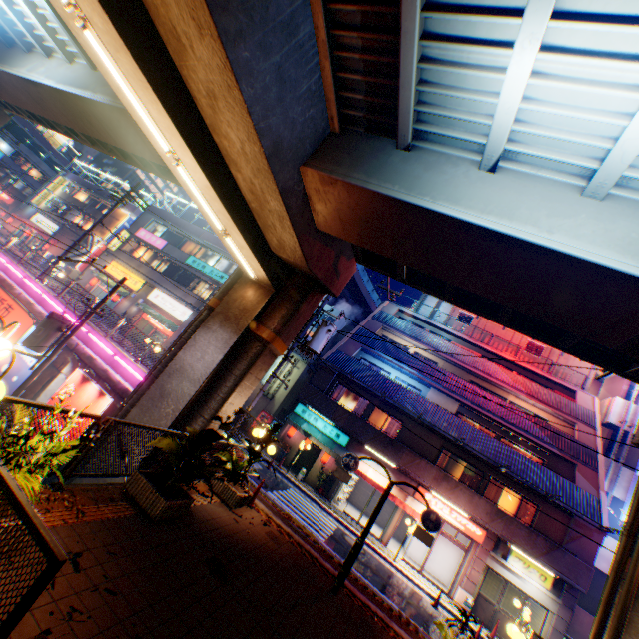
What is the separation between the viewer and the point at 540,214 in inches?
217

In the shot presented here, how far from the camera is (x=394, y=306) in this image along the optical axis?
30578 mm

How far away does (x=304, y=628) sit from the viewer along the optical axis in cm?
621

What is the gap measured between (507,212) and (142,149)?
12.3m

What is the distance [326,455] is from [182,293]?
1954 cm

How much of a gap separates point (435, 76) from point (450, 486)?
19556 millimetres

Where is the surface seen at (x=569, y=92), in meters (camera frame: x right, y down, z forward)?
(3.74, -3.39, 4.77)

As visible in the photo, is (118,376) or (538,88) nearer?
(538,88)

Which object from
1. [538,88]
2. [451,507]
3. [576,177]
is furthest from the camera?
[451,507]

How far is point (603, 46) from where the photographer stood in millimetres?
4199

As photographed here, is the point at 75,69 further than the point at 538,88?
Yes

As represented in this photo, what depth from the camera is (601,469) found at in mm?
19062

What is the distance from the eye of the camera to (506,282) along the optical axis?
6.45 m

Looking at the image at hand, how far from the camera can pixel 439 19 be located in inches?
195

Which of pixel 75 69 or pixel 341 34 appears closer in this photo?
pixel 341 34

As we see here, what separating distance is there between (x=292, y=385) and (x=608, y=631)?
20763mm

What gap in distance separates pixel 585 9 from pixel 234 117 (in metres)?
5.21

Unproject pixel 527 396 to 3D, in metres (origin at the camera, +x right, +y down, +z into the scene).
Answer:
(15.18, 5.64, 23.30)

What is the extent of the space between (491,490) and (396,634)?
13663mm

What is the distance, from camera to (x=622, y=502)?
2183 cm

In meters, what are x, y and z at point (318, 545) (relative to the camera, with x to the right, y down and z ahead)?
(-0.05, 8.21, 11.60)

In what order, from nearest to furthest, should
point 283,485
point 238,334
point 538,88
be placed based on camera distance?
point 538,88, point 238,334, point 283,485

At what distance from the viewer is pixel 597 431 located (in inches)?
843
